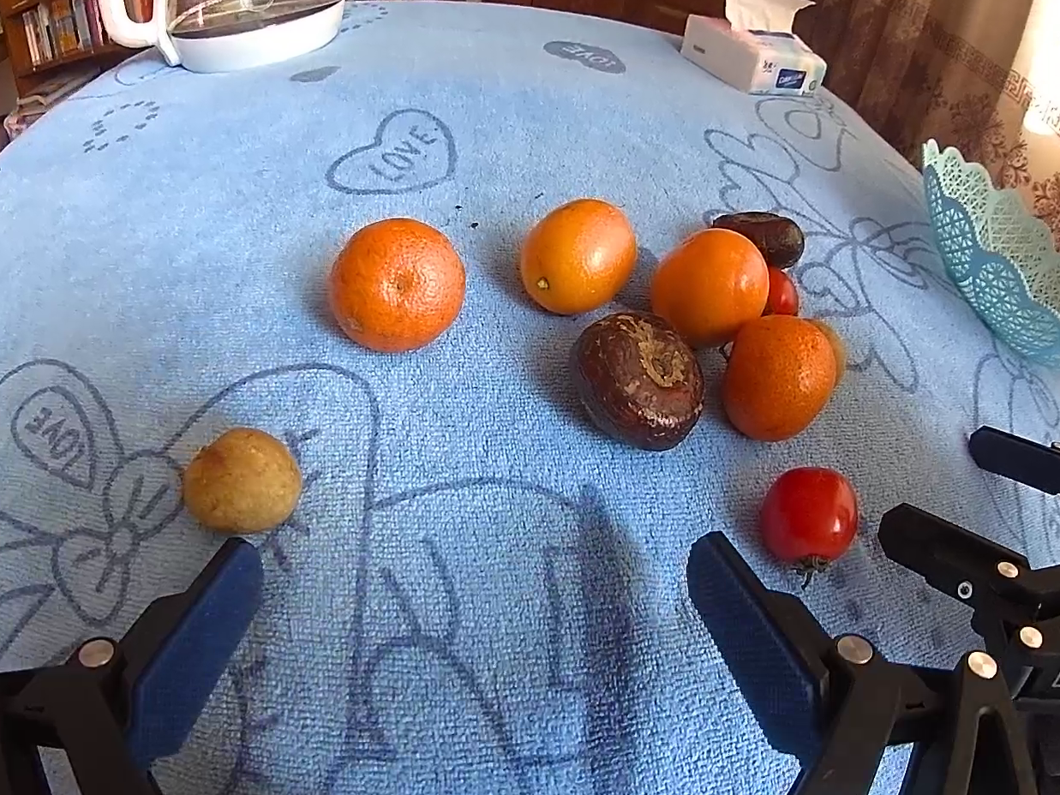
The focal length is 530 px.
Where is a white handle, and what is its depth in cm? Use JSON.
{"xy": [138, 34], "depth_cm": 27.9}
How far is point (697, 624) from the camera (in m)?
0.113
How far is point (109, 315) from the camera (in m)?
0.158
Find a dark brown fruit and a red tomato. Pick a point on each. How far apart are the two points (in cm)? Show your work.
Dark brown fruit: pixel (638, 378), depth ≈ 13.4 cm
Red tomato: pixel (810, 510), depth ≈ 11.5 cm
Difference in the image plane ≈ 5.7 cm
Depth difference = 13.4 - 11.5 = 1.9 cm
Distance = sqrt(difference in the image plane^2 + depth difference^2) = sqrt(5.7^2 + 1.9^2) = 6.0 cm
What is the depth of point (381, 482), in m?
0.133
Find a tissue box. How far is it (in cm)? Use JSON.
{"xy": [747, 61], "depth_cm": 34.4}
